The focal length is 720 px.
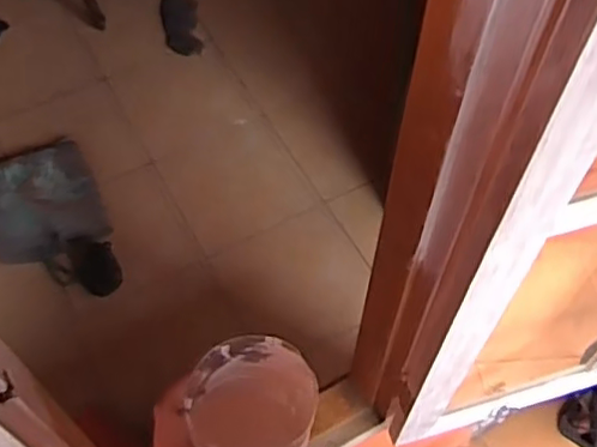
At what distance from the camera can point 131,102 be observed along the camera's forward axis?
7.940ft

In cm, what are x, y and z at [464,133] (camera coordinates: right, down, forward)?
(12.8, -7.0, 55.7)

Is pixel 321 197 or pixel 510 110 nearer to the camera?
pixel 510 110

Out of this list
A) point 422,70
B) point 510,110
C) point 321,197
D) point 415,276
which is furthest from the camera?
point 321,197

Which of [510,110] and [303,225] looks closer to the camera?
[510,110]

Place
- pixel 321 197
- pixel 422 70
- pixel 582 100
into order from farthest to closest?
pixel 321 197 > pixel 422 70 > pixel 582 100

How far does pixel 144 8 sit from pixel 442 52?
2.17 meters

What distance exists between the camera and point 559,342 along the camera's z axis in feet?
5.36

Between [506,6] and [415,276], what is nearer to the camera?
[506,6]

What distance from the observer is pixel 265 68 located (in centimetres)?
252.3

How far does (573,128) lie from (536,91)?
38mm

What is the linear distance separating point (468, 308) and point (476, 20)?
0.32 meters

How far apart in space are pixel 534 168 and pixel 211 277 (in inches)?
67.20

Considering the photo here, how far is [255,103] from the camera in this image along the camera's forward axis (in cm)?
235.0

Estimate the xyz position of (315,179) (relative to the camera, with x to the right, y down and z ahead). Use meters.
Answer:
(0.056, -0.142, 2.303)

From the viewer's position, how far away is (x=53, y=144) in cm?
220.2

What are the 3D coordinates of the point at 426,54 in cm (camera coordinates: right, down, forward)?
(9.7, -12.8, 54.6)

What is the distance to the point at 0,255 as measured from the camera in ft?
6.64

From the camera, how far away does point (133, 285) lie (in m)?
2.09

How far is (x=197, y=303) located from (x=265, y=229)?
301 millimetres

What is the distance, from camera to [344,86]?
240.3 cm

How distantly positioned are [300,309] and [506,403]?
1.04 metres

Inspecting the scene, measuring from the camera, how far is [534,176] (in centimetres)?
51.8
